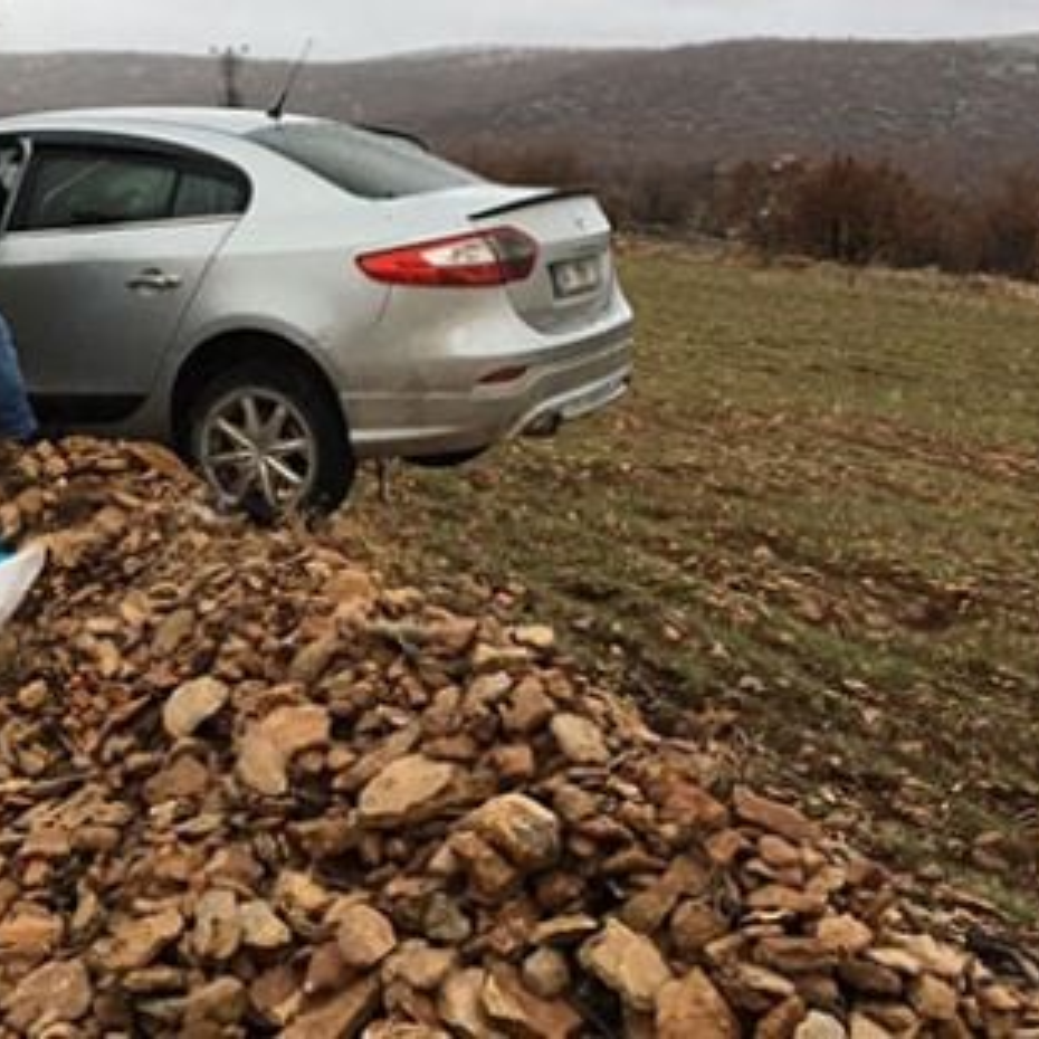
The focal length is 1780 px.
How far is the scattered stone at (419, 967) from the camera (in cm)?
348.6
